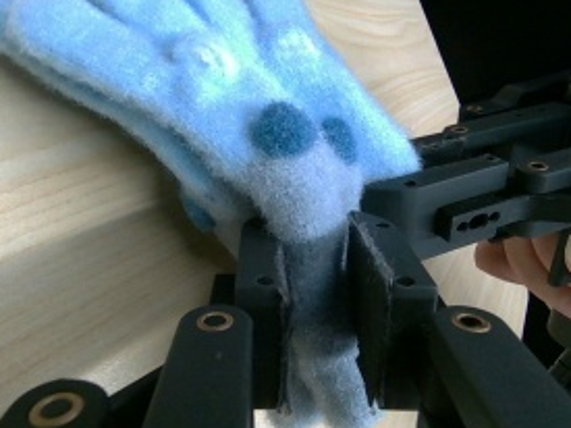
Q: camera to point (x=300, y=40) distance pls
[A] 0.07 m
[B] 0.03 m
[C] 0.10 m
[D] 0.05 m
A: C
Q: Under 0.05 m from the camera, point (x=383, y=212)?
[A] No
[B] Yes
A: A
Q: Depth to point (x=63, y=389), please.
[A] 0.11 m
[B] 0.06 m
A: B
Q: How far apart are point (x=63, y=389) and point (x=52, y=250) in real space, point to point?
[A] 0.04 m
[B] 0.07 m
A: A
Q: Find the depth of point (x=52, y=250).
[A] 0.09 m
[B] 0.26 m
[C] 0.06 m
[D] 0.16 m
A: A
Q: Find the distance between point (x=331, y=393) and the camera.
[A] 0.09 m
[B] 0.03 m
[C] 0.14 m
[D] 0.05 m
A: A
